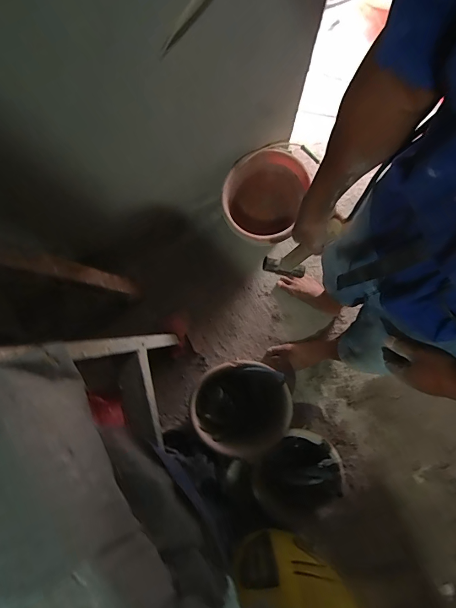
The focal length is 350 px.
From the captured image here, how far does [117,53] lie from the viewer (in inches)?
27.20

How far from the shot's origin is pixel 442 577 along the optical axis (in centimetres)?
108.7

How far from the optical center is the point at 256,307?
1.23m

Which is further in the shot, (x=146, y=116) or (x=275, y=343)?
(x=275, y=343)

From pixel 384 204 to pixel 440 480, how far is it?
102.9cm

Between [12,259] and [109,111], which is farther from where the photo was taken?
[109,111]

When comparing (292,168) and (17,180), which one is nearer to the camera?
(17,180)

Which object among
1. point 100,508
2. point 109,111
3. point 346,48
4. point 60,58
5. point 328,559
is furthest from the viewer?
point 346,48

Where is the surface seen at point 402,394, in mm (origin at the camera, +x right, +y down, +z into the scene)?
(584, 302, 1170)

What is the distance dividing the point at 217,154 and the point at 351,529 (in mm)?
1219

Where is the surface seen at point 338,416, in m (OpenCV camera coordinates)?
(0.370, 0.378, 1.170)

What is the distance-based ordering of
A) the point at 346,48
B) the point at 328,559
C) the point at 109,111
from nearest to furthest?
the point at 109,111, the point at 328,559, the point at 346,48

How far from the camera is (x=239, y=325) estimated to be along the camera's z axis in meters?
1.22

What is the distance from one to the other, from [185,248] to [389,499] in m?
1.05

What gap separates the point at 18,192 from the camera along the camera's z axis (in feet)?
2.80

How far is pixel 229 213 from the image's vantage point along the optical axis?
1096 millimetres

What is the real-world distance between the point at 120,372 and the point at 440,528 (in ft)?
3.65

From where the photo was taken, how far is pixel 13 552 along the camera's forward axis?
29.3cm

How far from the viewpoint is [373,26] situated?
1.37 m

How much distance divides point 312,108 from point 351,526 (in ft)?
5.17

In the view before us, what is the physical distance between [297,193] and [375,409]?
772 mm

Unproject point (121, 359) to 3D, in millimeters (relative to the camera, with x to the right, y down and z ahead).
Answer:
(-256, 133, 840)

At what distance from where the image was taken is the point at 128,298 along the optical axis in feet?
3.83
